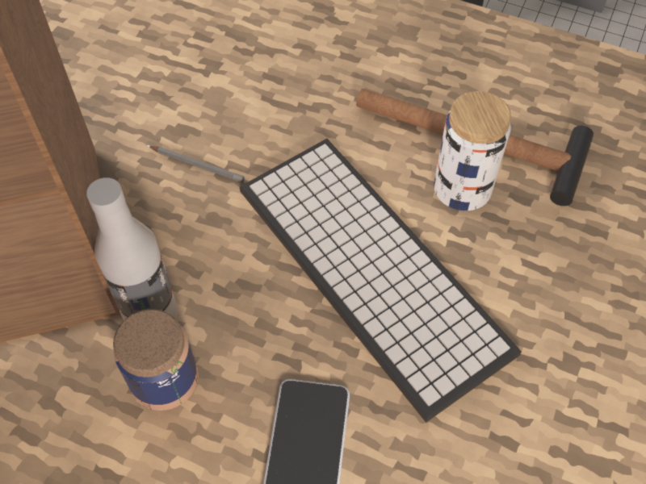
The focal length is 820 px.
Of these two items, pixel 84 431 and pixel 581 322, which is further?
pixel 581 322

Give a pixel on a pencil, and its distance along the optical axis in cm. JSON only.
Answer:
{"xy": [199, 164], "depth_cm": 101.7}

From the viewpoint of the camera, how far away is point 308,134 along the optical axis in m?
1.05

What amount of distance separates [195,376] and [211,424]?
53 millimetres

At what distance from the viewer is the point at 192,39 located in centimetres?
114.3

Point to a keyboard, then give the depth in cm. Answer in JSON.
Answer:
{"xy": [380, 278], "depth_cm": 92.1}

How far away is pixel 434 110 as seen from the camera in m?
1.07

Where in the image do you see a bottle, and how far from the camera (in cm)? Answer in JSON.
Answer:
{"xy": [128, 254], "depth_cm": 77.2}

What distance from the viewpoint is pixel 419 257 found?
3.068ft

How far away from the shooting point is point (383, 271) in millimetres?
926

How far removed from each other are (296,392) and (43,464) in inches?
10.38

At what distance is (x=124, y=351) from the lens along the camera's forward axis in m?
0.78

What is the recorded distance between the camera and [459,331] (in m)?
0.89

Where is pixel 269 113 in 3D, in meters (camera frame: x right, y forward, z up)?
(-0.070, 1.071, 0.167)

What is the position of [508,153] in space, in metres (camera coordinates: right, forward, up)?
(0.230, 1.021, 0.110)

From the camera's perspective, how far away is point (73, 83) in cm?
109.9

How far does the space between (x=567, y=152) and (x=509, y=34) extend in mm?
229

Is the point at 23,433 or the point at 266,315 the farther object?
the point at 266,315

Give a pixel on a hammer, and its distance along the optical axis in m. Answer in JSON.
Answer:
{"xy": [515, 148], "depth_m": 1.013}

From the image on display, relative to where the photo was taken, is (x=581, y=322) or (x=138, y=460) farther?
(x=581, y=322)

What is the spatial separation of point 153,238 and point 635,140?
0.63m
